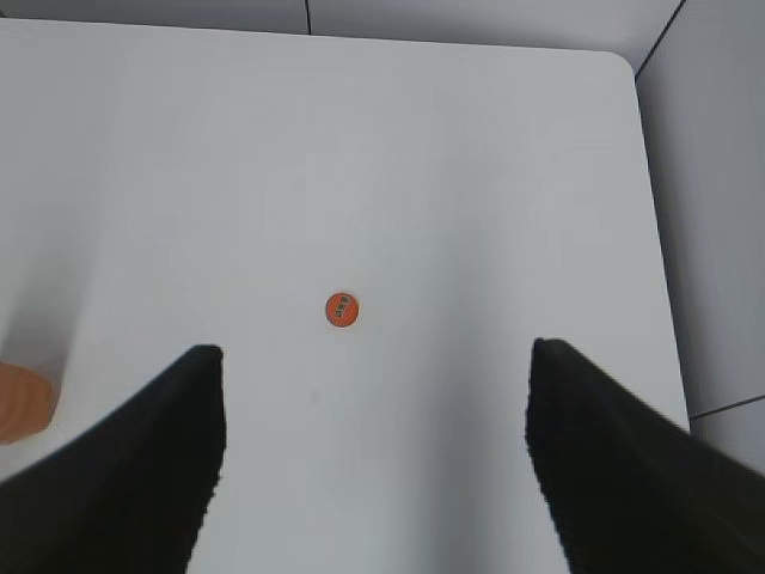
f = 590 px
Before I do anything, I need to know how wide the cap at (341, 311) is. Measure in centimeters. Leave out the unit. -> 3.0
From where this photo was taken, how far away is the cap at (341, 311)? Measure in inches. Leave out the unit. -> 20.8
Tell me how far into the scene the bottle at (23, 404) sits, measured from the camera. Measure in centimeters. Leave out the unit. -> 45.3
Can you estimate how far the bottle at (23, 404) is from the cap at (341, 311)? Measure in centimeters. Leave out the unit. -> 25.7
